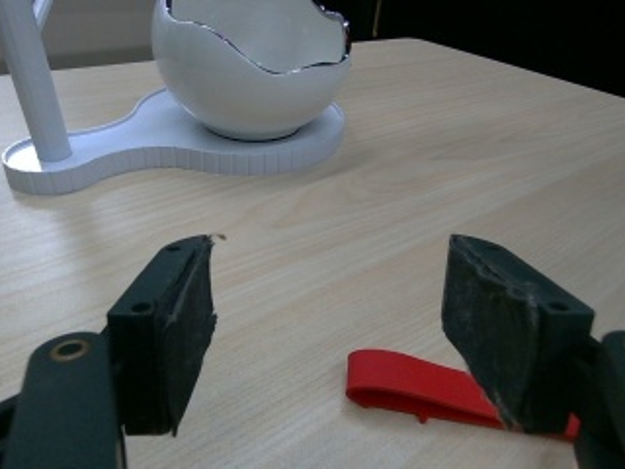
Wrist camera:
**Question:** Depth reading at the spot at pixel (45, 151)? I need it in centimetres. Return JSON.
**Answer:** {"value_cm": 25}

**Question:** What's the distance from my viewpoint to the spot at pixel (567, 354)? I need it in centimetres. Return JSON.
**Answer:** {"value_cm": 7}

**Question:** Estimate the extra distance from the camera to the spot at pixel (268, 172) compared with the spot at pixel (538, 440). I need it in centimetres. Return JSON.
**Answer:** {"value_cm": 14}

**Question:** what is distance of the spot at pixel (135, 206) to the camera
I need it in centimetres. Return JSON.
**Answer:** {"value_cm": 24}

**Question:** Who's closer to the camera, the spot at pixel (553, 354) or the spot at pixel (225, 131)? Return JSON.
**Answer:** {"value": "spot at pixel (553, 354)"}

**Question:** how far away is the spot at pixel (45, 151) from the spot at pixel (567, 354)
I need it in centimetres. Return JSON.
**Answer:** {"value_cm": 28}

